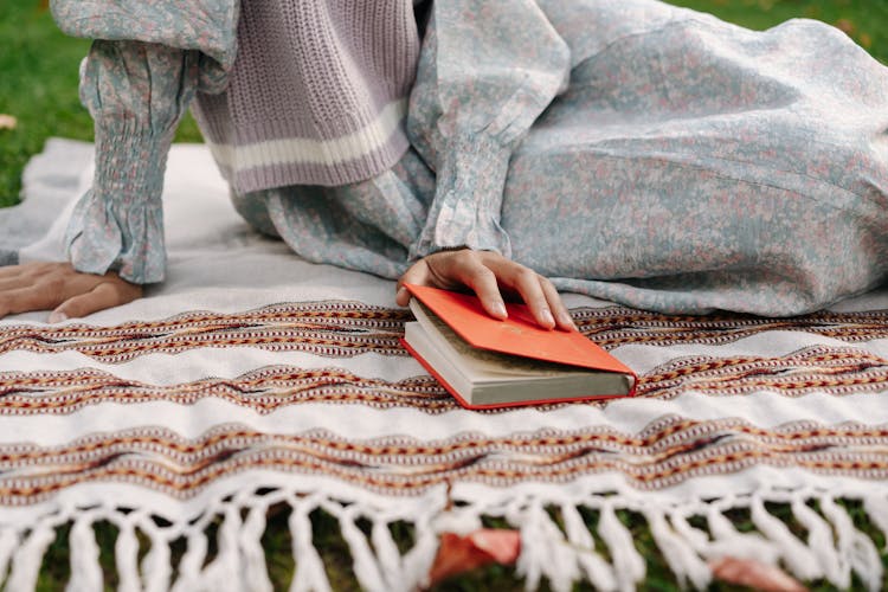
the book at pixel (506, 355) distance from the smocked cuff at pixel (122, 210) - 38.6 cm
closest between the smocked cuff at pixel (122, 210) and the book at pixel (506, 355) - the book
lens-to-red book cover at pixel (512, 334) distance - 102.3 cm
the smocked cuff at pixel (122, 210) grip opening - 7.3 cm
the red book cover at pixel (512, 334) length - 17.7 cm
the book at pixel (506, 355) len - 17.0 cm
